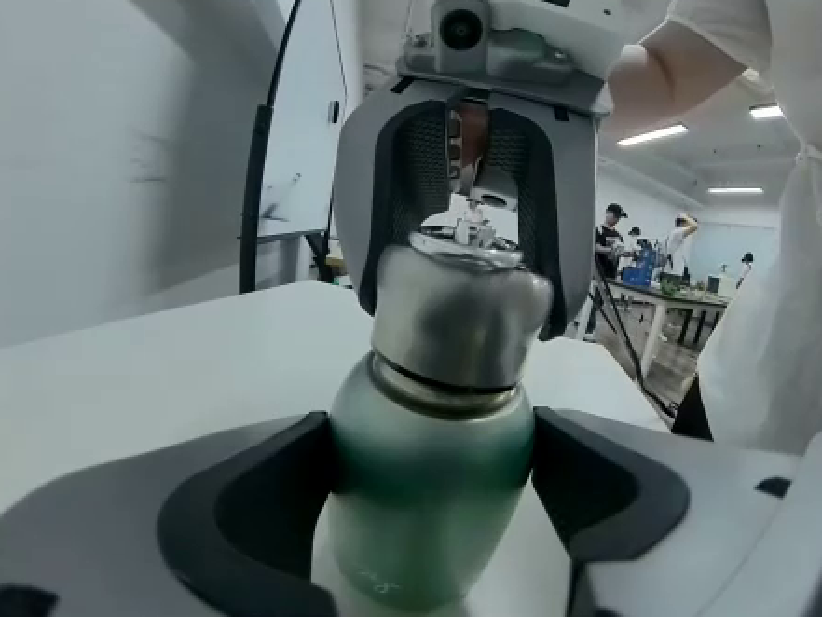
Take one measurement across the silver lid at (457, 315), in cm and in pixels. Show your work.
Actual span ~ 3.8 cm
Edges: (442, 387), (470, 261)
Span in the image = sqrt((470 - 442)**2 + (387 - 261)**2) = 129 px
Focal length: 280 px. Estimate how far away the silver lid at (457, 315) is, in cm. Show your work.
Distance = focal length * actual span / span in the image = 280 * 3.8 / 129 = 8.2 cm
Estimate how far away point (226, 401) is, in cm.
18.6
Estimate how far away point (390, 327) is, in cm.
8.5
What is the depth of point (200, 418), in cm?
16.1
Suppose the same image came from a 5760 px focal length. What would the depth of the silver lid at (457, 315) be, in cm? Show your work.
Distance = focal length * actual span / span in the image = 5760 * 3.8 / 129 = 169.7 cm
